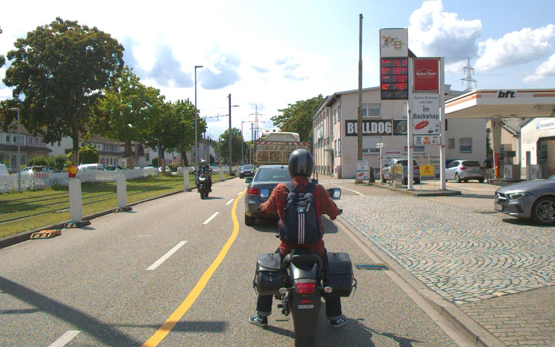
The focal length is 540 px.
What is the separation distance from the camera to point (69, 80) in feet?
125

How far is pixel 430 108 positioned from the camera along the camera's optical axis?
2549cm

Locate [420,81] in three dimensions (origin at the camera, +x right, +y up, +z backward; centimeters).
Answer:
(677, 414, -2540)

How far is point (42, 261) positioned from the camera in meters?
9.29

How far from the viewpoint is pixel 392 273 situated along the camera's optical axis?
7802 mm

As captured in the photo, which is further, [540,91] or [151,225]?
[540,91]

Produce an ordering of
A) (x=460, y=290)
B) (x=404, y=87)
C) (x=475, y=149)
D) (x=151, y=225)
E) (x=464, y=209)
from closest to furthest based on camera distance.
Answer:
1. (x=460, y=290)
2. (x=151, y=225)
3. (x=464, y=209)
4. (x=404, y=87)
5. (x=475, y=149)

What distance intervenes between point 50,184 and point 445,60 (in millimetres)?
25647

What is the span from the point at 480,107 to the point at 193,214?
66.2ft

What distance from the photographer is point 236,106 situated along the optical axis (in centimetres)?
6990

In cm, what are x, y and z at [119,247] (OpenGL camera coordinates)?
(-300, -134, -1038)

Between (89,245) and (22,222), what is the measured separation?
18.1 ft

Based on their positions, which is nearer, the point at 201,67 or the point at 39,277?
the point at 39,277

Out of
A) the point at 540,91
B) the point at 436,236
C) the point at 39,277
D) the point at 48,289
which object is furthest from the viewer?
the point at 540,91

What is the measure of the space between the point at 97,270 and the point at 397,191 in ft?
63.1

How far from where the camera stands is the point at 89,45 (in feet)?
130

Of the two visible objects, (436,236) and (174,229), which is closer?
(436,236)

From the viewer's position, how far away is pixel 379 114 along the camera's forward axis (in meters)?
49.5

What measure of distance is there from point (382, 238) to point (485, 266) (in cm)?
329

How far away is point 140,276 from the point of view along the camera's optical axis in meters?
7.57

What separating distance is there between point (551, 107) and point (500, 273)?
26862 mm

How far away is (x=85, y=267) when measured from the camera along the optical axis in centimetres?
834

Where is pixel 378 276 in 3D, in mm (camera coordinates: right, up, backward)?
(1415, -1372, -7557)
